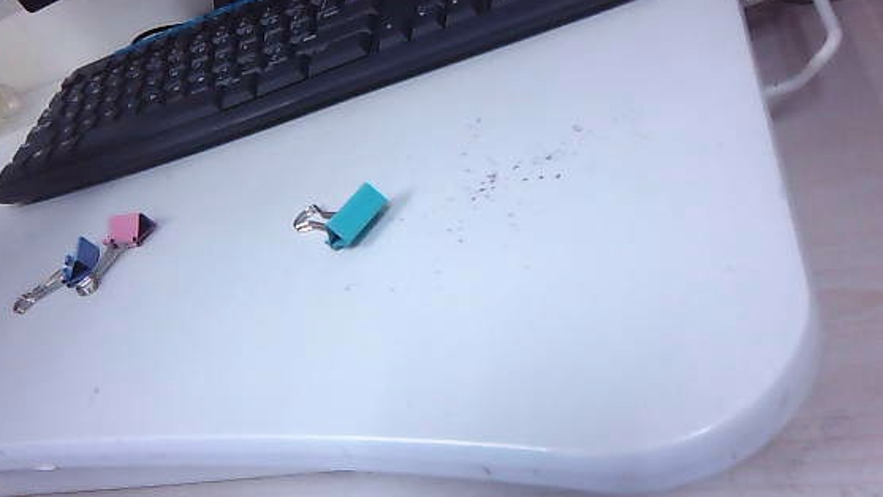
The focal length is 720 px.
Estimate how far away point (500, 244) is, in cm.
25.0
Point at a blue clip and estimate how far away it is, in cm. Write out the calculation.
Position in the image: (78, 265)
Edges: (65, 282), (93, 244)
Size in pixels = sqrt((93 - 65)^2 + (282 - 244)^2) = 47 px
Physical size ≈ 2.5 cm
Distance = focal length * physical size / size in pixels = 720 * 2.5 / 47 = 38.3 cm
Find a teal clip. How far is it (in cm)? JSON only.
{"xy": [345, 225], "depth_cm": 28.0}
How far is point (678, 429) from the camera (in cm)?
17.2
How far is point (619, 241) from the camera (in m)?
0.23
